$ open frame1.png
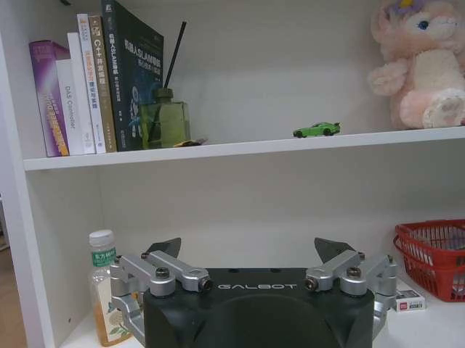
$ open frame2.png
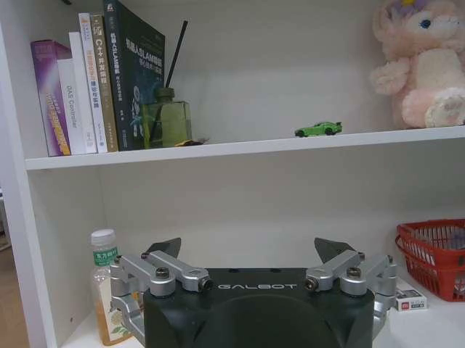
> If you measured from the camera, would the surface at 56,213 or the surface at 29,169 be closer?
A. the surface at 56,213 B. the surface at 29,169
B.
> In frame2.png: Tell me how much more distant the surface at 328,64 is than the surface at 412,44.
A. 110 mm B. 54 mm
A.
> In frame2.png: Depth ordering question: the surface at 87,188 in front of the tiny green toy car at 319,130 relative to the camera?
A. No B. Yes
A.
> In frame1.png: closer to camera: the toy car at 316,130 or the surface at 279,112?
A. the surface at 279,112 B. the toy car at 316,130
B.
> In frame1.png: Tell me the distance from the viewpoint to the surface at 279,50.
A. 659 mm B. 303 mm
A.
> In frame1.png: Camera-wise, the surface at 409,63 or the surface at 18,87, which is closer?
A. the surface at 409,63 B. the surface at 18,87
B.
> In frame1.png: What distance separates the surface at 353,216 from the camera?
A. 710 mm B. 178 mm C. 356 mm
A.
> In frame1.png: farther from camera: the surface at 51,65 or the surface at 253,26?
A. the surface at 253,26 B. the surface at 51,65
A.
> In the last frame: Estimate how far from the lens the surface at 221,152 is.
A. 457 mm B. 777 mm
A.
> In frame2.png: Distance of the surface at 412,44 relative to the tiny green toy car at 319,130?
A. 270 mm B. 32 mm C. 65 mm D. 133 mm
A.
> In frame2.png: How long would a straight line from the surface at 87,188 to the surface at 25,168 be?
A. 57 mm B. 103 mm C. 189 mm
C.
